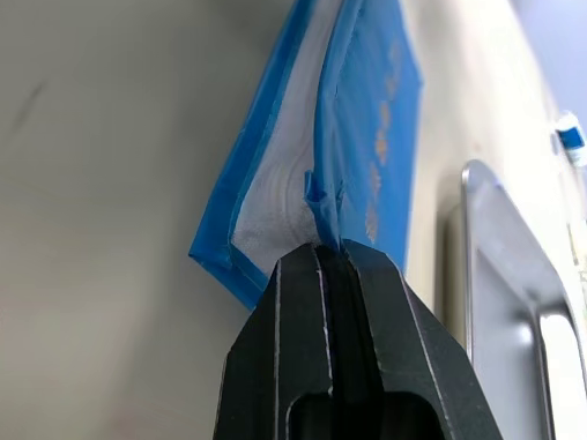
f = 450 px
<question>How far is the point at (1,206) from me, looking through this camera, in centimeters?</question>
<answer>8.7</answer>
<question>Distance, the point at (461,101) to the point at (0,274), in centimeters?</question>
<answer>36.2</answer>
<question>Tell me the distance between the camera and the point at (462,330). Give it in centimeters.</question>
<answer>21.1</answer>
